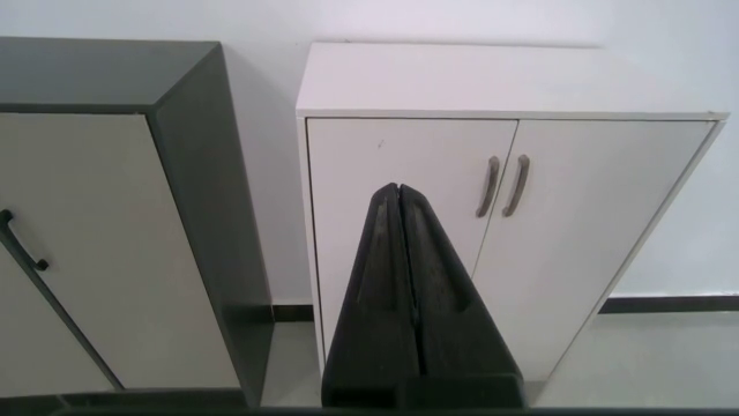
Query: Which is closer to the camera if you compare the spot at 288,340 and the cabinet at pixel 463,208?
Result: The cabinet at pixel 463,208, by the look of it.
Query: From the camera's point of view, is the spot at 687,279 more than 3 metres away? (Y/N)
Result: N
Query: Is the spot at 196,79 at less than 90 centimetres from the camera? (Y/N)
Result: Y
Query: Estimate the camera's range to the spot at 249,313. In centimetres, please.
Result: The depth is 82.8 centimetres.
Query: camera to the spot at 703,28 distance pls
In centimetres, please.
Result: I'd estimate 66.1 centimetres.
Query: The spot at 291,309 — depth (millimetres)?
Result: 1062 millimetres or so.
